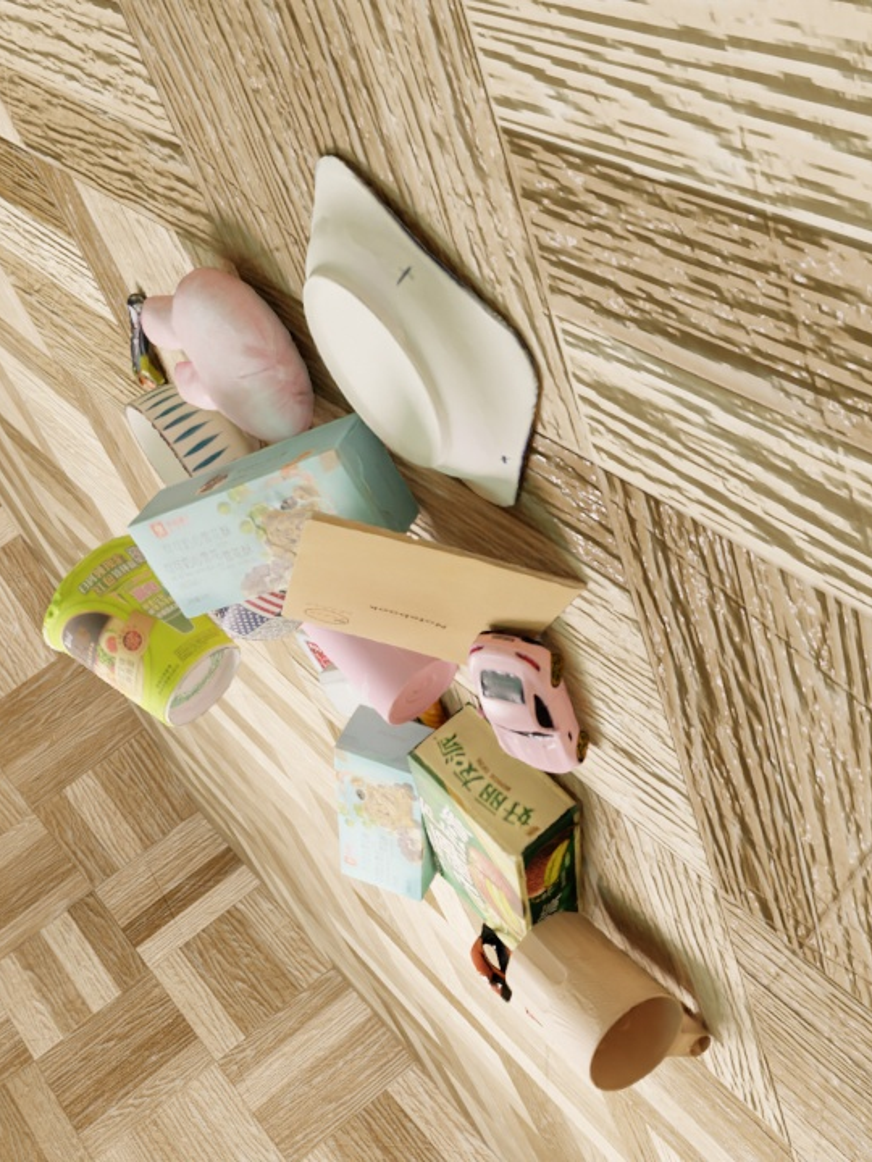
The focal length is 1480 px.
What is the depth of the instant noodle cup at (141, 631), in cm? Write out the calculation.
Edges: (69, 572), (209, 710)
Actual size: about 14.9 cm
Apparent size = sqrt((209 - 69)^2 + (710 - 572)^2) = 197 px
Distance from the camera = focal length * actual size / apparent size = 1480 * 14.9 / 197 = 111.9 cm
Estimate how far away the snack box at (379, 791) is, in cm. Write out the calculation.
Edges: (374, 710), (379, 888)
Actual size: about 14.1 cm
Apparent size = sqrt((379 - 374)^2 + (888 - 710)^2) = 178 px
Distance from the camera = focal length * actual size / apparent size = 1480 * 14.1 / 178 = 117.2 cm
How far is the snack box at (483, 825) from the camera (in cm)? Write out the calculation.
Edges: (428, 734), (573, 912)
Actual size: about 17.1 cm
Apparent size = sqrt((573 - 428)^2 + (912 - 734)^2) = 230 px
Distance from the camera = focal length * actual size / apparent size = 1480 * 17.1 / 230 = 110.0 cm
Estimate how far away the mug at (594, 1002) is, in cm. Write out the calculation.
Edges: (525, 934), (658, 1066)
Actual size: about 13.6 cm
Apparent size = sqrt((658 - 525)^2 + (1066 - 934)^2) = 187 px
Distance from the camera = focal length * actual size / apparent size = 1480 * 13.6 / 187 = 107.6 cm
